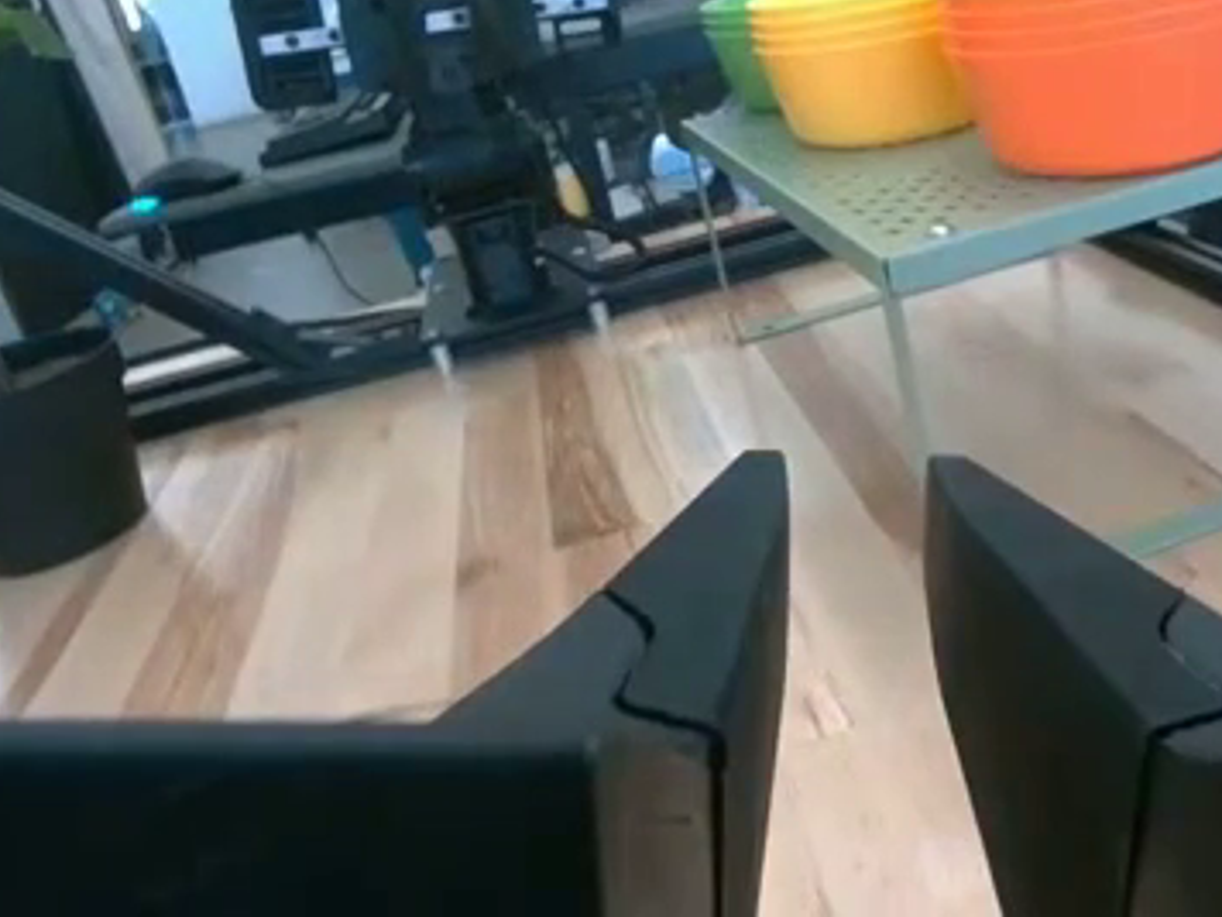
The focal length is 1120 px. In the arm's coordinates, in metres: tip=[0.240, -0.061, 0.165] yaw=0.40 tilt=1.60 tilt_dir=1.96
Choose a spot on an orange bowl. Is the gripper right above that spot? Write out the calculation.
Orange bowl: pixel (1137, 104)
Going straight down, the gripper lands: below the image
Offset right in the image ≈ 0.107 m
Offset up in the image ≈ 0.248 m
Image right, in the arm's axes = (cos(yaw), sin(yaw)) = (cos(0.40), sin(0.40)) = (0.921, 0.389)
Image up, in the arm's axes = (-sin(yaw), cos(yaw)) = (-0.389, 0.921)
Move = offset right × image right + offset up × image up = 0.107 × (0.921, 0.389) + 0.248 × (-0.389, 0.921) = (0.002, 0.270) m
New position = tip + move = (0.240, -0.061) + (0.002, 0.270) = (0.242, 0.209) m
Distance to move = √(0.002² + 0.270²) = 0.270 m
Lined up (within 0.02 m)? 0.270 ≥ 0.02, so no
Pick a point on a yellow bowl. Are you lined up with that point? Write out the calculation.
Yellow bowl: pixel (870, 94)
Going straight down, the gripper lands: below the image
Offset right in the image ≈ 0.034 m
Offset up in the image ≈ 0.363 m
Image right, in the arm's axes = (cos(yaw), sin(yaw)) = (cos(0.40), sin(0.40)) = (0.921, 0.389)
Image up, in the arm's axes = (-sin(yaw), cos(yaw)) = (-0.389, 0.921)
Move = offset right × image right + offset up × image up = 0.034 × (0.921, 0.389) + 0.363 × (-0.389, 0.921) = (-0.110, 0.348) m
New position = tip + move = (0.240, -0.061) + (-0.110, 0.348) = (0.130, 0.287) m
Distance to move = √((-0.110)² + 0.348²) = 0.365 m
Lined up (within 0.02 m)? 0.365 ≥ 0.02, so no
